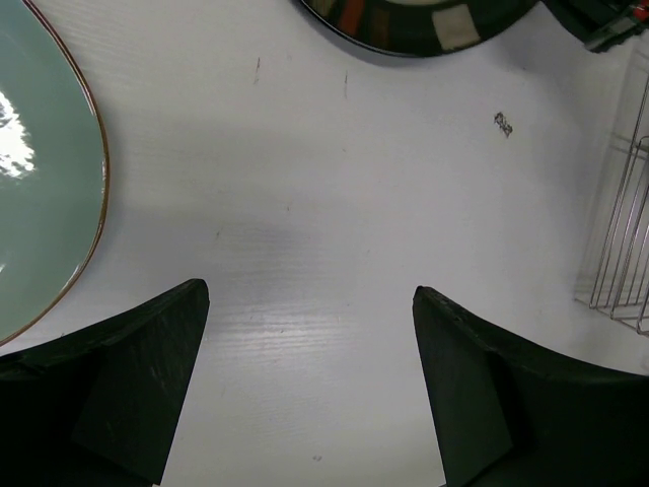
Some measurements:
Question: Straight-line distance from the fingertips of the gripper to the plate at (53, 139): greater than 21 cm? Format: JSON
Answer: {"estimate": false}

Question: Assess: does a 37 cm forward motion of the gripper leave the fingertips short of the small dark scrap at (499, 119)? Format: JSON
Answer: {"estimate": false}

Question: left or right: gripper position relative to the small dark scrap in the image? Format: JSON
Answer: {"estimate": "left"}

